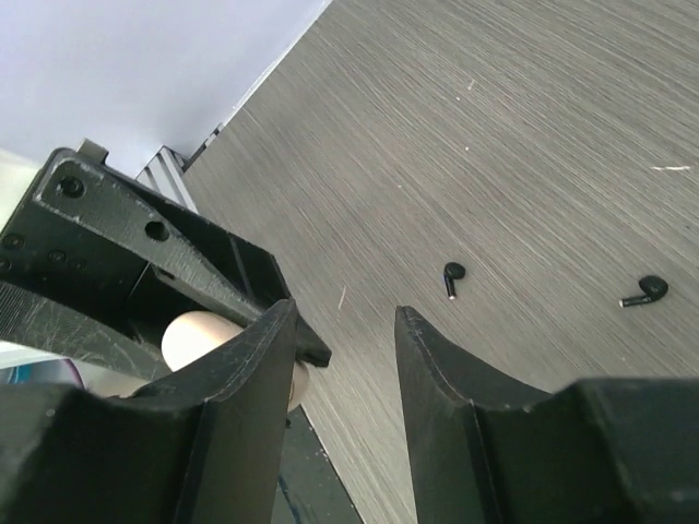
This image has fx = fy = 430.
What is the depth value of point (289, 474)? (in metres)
roughly 0.411 metres
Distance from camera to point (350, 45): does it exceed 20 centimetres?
yes
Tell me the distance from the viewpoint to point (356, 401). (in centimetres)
roughly 39.7 centimetres
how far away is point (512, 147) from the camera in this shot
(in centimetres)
roughly 37.6 centimetres
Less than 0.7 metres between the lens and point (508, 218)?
yes
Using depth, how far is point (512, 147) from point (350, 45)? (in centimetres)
roughly 24.3 centimetres
